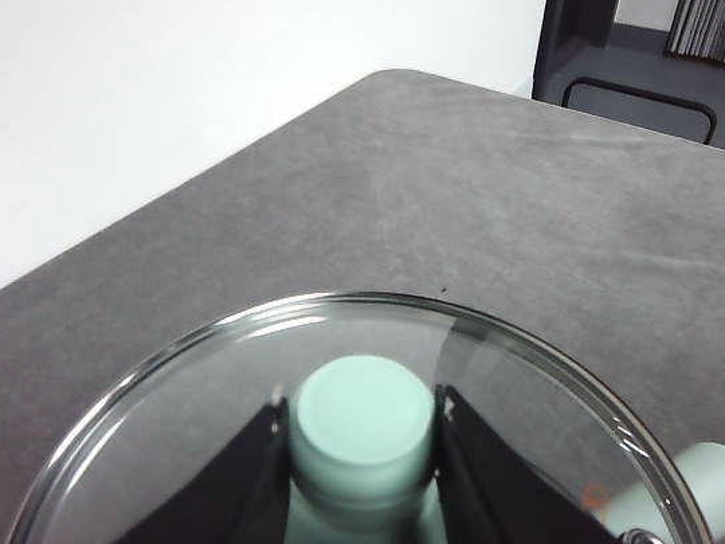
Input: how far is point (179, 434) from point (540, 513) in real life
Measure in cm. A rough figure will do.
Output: 12 centimetres
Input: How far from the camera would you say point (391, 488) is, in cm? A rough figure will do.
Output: 11 centimetres
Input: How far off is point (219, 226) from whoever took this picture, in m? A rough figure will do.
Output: 0.54 metres
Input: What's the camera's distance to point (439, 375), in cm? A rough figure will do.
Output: 18 centimetres
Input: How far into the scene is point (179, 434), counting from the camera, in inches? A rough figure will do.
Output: 7 inches
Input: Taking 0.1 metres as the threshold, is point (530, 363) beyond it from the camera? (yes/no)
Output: yes
